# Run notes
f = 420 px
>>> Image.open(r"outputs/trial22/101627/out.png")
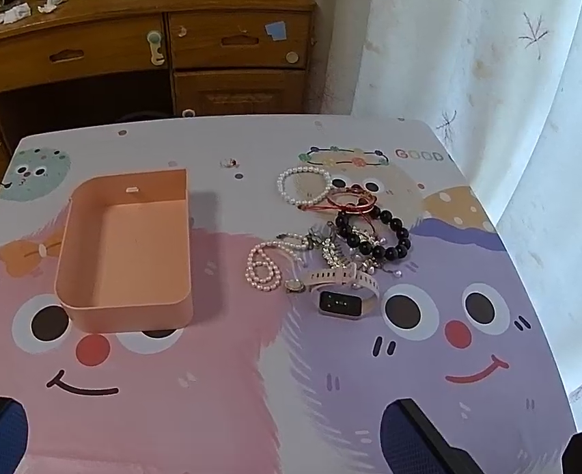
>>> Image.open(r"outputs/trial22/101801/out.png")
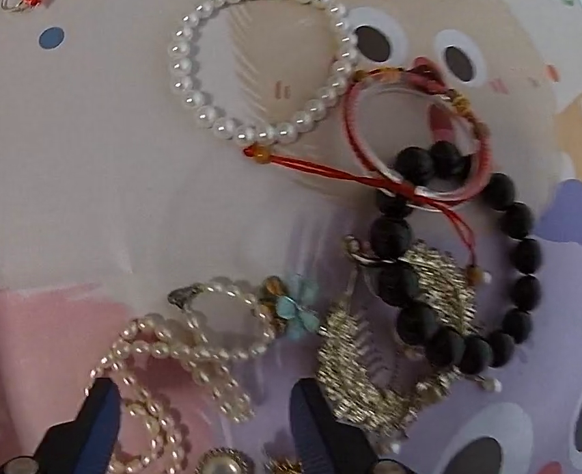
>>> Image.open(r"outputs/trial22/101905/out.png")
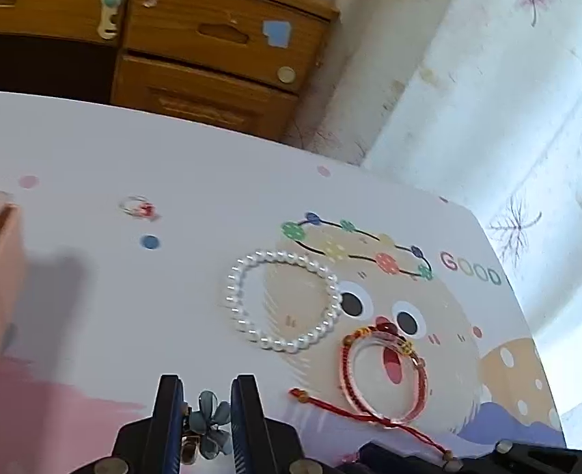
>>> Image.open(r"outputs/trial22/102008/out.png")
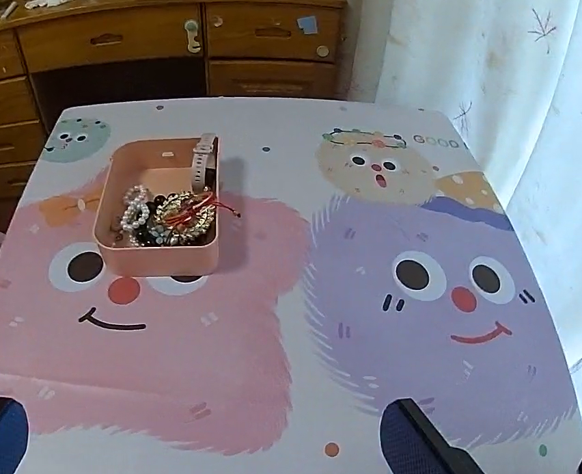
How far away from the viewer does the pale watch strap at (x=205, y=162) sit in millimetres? Looks like 464mm.
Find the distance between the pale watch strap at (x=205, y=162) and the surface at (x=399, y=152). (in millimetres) They're about 300mm apart.
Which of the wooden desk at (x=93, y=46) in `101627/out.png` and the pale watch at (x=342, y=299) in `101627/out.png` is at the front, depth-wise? I'd say the pale watch.
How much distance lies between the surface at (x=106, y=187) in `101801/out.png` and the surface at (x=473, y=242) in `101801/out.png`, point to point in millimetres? Estimated: 144mm.
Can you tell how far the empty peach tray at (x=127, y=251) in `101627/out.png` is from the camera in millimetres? 427mm, roughly.
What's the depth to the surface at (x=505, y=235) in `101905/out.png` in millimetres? About 402mm.
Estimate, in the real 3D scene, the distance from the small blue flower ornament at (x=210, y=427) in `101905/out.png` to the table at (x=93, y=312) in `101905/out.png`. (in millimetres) Close to 100mm.
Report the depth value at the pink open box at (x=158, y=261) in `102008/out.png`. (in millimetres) Looks like 401mm.
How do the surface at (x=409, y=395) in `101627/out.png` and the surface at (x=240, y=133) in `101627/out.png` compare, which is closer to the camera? The surface at (x=409, y=395) in `101627/out.png` is nearer.
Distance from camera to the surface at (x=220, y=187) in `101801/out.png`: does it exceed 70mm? Yes
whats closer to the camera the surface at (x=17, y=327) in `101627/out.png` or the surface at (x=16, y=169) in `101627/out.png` It looks like the surface at (x=17, y=327) in `101627/out.png` is nearer.
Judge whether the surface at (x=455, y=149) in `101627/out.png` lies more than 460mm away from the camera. Yes
